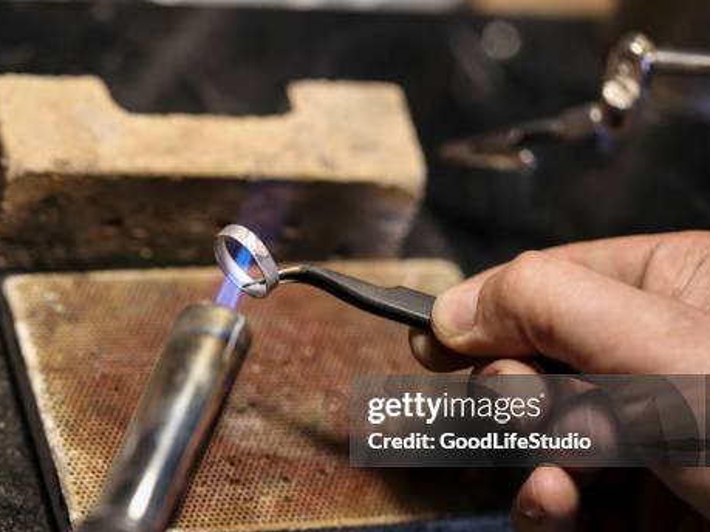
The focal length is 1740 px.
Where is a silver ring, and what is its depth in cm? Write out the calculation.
Location: (240, 269)
Endpoints: (223, 228), (268, 293)
Size in the image = sqrt((268 - 223)^2 + (293 - 228)^2) = 79 px
True size: about 1.9 cm
Distance = focal length * true size / size in the image = 1740 * 1.9 / 79 = 41.8 cm
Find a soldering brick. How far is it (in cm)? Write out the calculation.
Location: (260, 418)
Endpoints: (10, 339), (506, 497)
Size in the image = sqrt((506 - 10)^2 + (497 - 339)^2) = 521 px
True size: about 14.6 cm
Distance = focal length * true size / size in the image = 1740 * 14.6 / 521 = 48.8 cm
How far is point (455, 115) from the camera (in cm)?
64.5
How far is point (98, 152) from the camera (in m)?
0.51
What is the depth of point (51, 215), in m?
0.52
